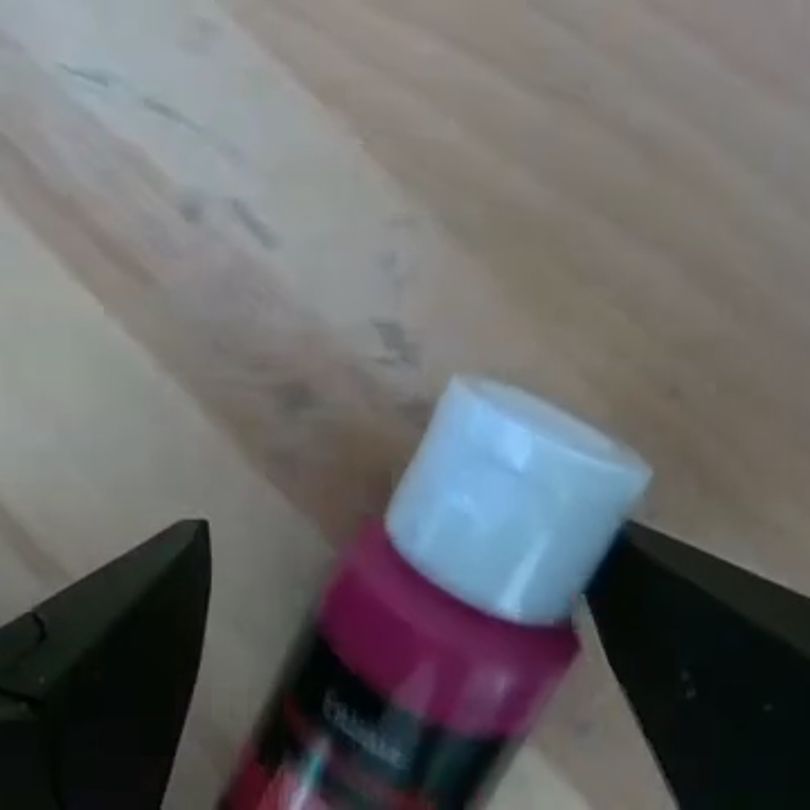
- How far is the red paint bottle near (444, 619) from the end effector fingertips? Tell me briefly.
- 2.3 cm from the fingertips.
